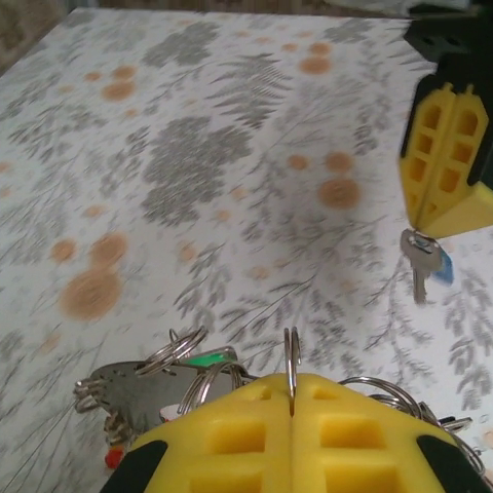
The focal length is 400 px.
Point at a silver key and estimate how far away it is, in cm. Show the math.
Position in the image: (420, 249)
Edge pixels: (412, 267), (441, 260)
Apparent size = sqrt((441 - 412)**2 + (267 - 260)**2) = 30 px
True size ~ 1.4 cm
Depth = focal length * true size / apparent size = 400 * 1.4 / 30 = 18.7 cm
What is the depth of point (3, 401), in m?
0.260
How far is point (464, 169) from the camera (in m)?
0.162
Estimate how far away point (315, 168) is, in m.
0.378
